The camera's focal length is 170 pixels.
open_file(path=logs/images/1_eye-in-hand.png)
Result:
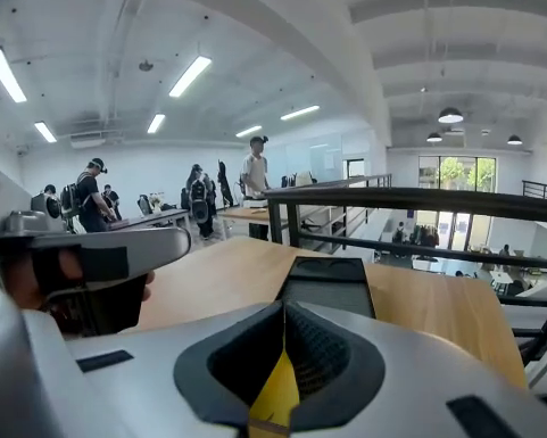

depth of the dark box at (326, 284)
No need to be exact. 0.4 m.
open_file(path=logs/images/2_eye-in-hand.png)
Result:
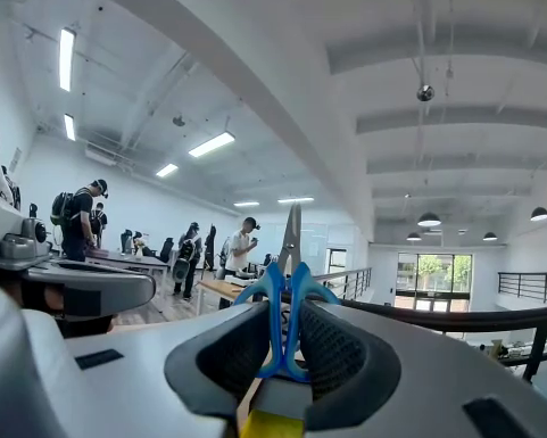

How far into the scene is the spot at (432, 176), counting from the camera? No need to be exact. 3.4 m.
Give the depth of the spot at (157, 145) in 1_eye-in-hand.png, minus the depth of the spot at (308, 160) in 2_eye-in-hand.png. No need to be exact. 3.2 m.
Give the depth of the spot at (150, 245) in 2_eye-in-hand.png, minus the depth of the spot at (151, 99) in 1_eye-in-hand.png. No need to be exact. 1.6 m.
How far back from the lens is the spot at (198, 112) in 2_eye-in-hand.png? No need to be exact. 3.0 m.
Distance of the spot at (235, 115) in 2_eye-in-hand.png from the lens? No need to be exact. 3.1 m.
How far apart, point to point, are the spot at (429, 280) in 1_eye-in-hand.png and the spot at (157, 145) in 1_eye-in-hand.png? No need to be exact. 6.8 m.
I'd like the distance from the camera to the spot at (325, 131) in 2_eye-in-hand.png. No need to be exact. 1.7 m.
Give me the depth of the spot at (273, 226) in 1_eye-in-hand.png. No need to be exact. 1.0 m.
